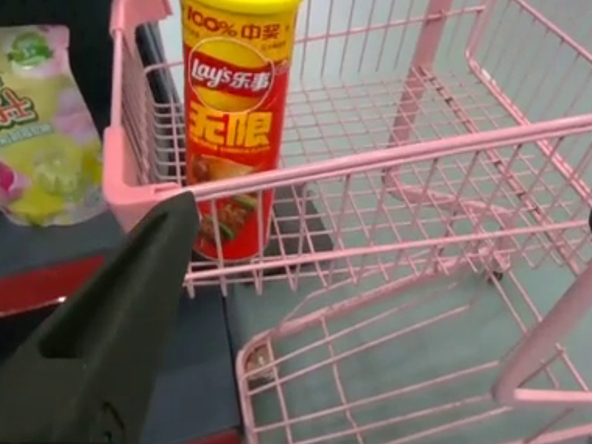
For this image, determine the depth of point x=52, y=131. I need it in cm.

About 53.9cm.

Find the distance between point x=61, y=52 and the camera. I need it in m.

Estimated at 0.504m.

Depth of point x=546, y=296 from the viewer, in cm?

Close to 104.6cm.

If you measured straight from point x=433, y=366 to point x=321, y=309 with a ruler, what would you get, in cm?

I get 24.3cm.

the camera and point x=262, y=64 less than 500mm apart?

yes

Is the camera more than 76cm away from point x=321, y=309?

yes

